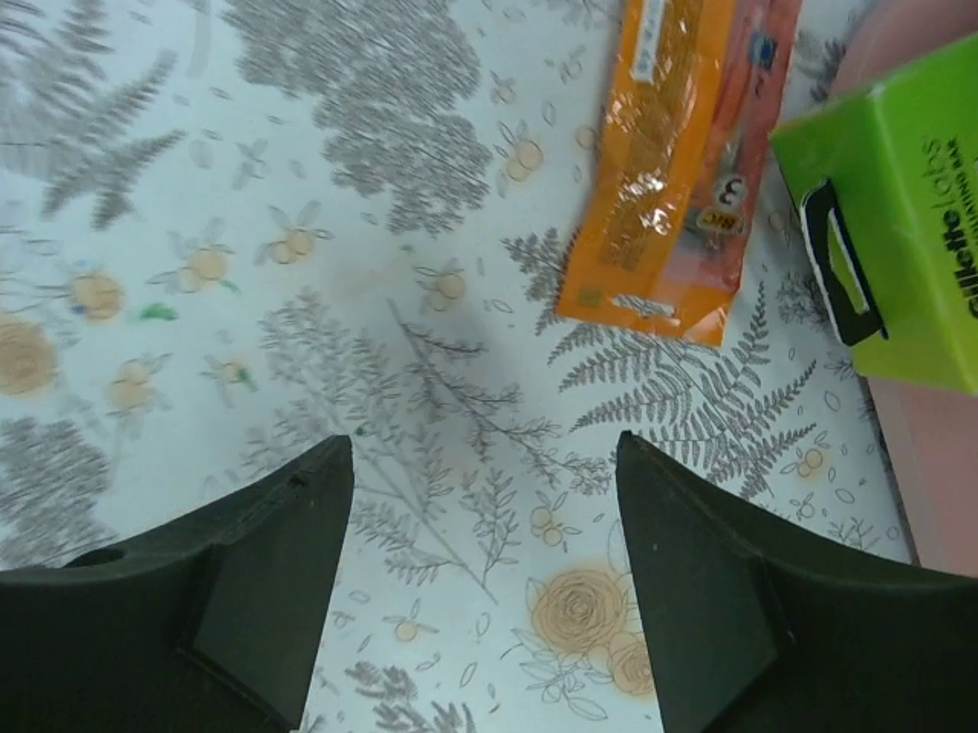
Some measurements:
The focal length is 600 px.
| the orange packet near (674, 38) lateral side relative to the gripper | Right. |
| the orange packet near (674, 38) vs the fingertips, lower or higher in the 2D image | Higher. |
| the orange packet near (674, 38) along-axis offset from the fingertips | 0.152 m. |
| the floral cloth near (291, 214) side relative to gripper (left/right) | Left. |
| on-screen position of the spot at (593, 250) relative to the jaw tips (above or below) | Above. |
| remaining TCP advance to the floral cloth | 0.114 m. |
